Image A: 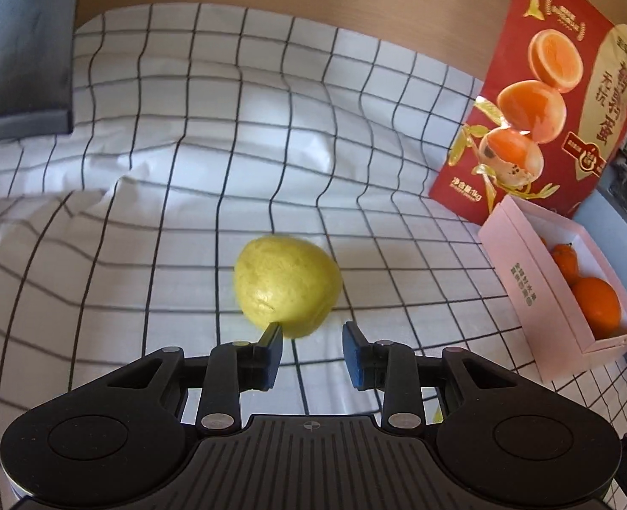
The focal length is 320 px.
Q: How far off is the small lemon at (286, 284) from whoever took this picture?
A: Approx. 6.2 in
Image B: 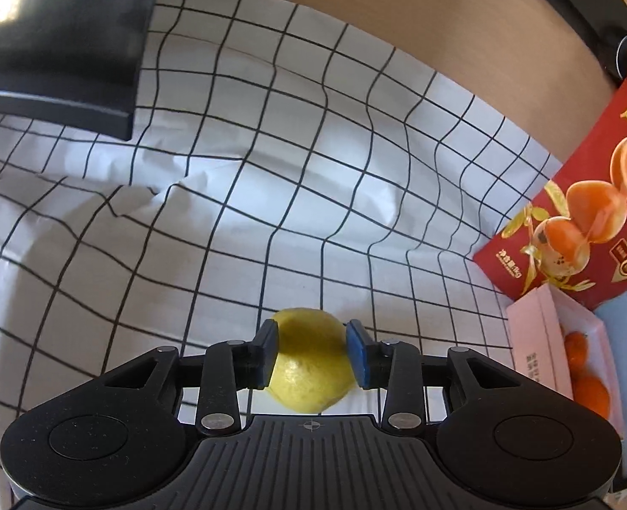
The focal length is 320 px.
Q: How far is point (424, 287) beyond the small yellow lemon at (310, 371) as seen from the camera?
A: Approx. 6.4 in
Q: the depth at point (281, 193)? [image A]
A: Approx. 11.0 in
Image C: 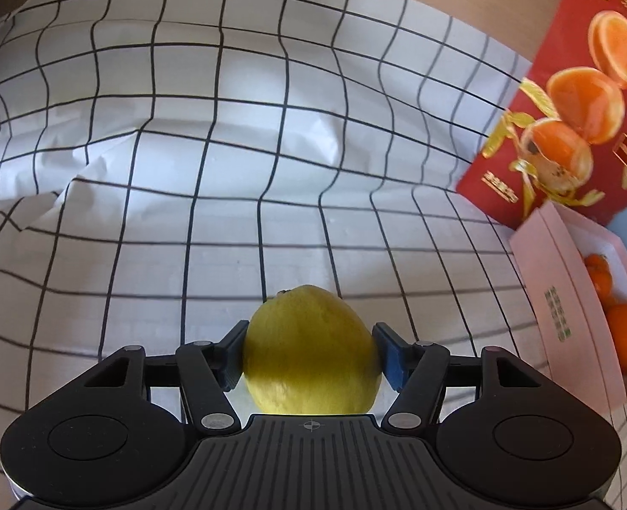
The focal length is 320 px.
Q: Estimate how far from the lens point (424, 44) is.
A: Approx. 8.7 in
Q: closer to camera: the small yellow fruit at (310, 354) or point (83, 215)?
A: The small yellow fruit at (310, 354)
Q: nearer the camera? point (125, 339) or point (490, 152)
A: Point (125, 339)
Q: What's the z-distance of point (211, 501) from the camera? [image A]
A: Approx. 1.5 in
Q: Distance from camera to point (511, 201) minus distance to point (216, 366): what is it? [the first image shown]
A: Approx. 8.4 in
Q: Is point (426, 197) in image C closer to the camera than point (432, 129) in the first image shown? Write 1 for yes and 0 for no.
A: 1
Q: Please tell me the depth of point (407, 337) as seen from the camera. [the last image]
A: Approx. 7.5 in
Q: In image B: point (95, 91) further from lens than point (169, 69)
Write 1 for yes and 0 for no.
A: 0
